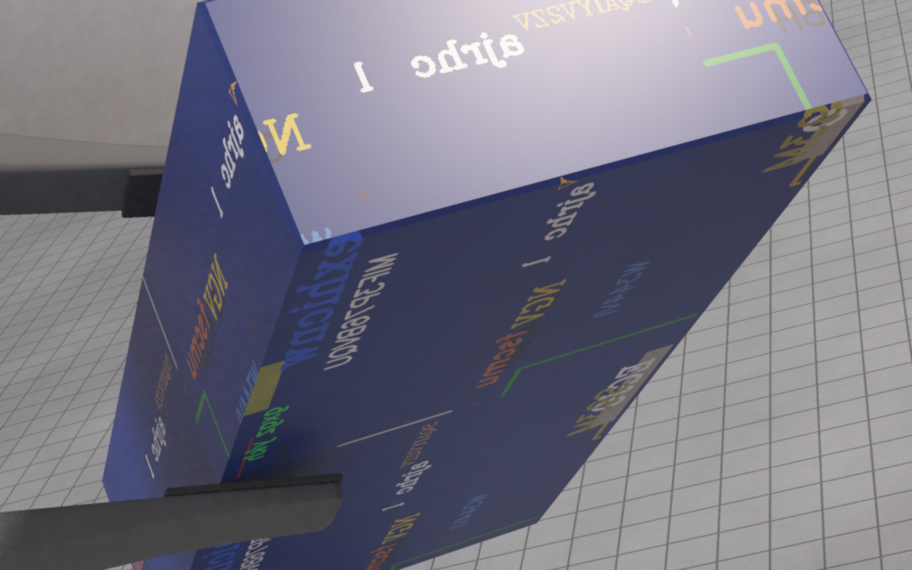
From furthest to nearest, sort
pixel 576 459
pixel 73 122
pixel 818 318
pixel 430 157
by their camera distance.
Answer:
pixel 73 122 > pixel 818 318 > pixel 576 459 > pixel 430 157

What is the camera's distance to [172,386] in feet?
1.16

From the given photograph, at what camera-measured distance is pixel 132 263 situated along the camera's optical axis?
2.816ft

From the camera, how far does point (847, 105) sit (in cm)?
29.2

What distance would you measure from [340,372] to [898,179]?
0.39m

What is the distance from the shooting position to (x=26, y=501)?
2.177 ft

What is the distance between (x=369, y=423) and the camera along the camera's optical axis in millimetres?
341

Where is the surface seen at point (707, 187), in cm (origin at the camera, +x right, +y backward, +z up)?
(3.8, -30.1, 1.5)

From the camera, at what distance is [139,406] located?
383 millimetres

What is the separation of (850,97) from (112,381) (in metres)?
0.48

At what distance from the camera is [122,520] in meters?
0.33

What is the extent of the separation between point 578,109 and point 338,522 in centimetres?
13.7

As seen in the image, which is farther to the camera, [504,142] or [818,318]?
[818,318]

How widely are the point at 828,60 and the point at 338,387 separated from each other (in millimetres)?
91

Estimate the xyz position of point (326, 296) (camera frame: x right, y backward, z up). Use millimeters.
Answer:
(-18, -279, -2)

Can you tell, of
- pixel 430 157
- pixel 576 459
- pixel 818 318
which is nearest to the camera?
pixel 430 157

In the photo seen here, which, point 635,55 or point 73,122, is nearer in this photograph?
point 635,55

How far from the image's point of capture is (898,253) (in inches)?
23.84

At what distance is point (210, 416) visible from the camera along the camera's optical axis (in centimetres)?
33.2

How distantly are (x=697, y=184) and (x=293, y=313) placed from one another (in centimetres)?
6.4

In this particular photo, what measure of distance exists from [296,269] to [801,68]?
82mm

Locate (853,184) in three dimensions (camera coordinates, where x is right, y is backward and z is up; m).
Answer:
(0.132, -0.665, 0.033)

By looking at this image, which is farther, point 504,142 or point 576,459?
point 576,459
